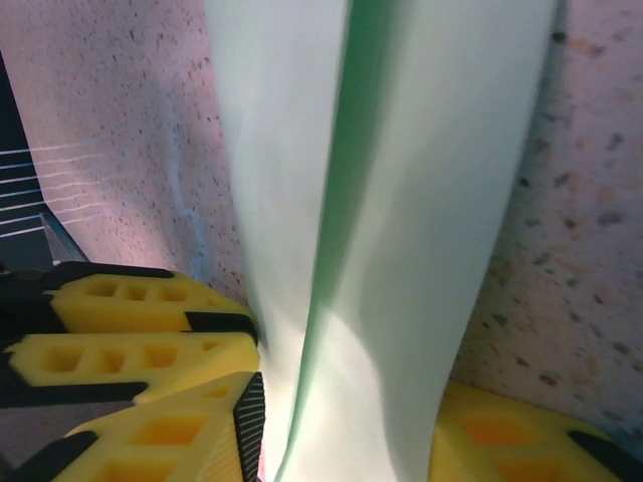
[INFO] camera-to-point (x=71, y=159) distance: 30.5 centimetres.
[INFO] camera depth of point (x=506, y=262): 6.9 centimetres.
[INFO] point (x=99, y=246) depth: 31.7 centimetres.
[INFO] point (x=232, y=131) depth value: 11.9 centimetres.
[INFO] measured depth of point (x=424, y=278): 8.2 centimetres.
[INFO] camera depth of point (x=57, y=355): 10.4 centimetres.
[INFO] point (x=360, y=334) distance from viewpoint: 10.1 centimetres.
